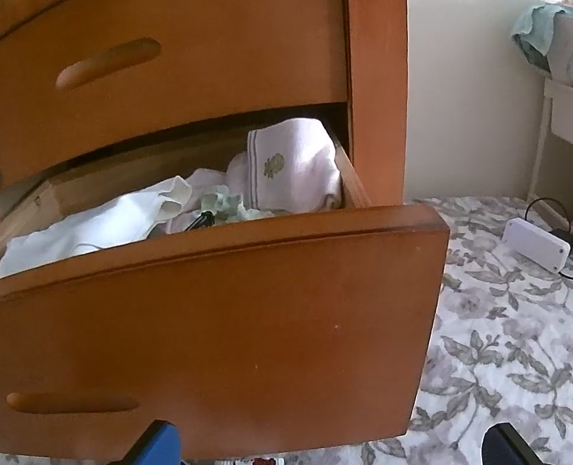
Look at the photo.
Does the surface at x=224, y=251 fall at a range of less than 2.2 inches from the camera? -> No.
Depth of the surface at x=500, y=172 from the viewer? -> 69.9 centimeters.
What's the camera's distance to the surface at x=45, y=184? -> 39.9 centimeters.
